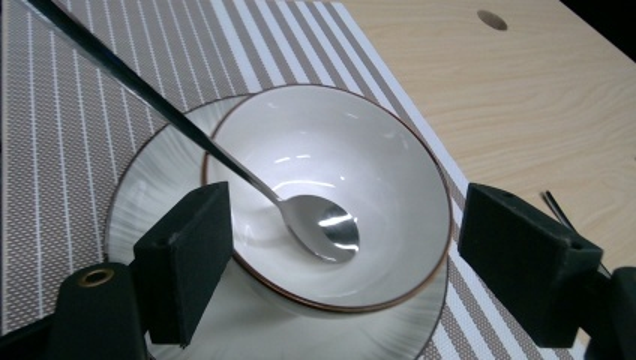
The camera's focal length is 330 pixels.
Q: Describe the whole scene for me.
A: A white bowl with a brown rim sits on a pale plate, with a metal spoon resting inside the bowl. The plate is on a striped placemat on a light wood-look table. Dark gripper fingers are visible on either side of the bowl.
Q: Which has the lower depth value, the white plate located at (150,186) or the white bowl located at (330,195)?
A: The white plate is closest.
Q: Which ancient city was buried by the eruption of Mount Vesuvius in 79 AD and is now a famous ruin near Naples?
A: That city was Pompeii.
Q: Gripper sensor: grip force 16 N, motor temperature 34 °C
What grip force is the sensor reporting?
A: The reported grip force is 16 N.
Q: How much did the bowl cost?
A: Can't tell from the photo.
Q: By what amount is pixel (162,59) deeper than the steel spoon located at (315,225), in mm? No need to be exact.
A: About 72 mm further away.
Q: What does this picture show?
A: It shows a robot gripper's view of a metal spoon in a white bowl, set on a plate over a striped placemat.
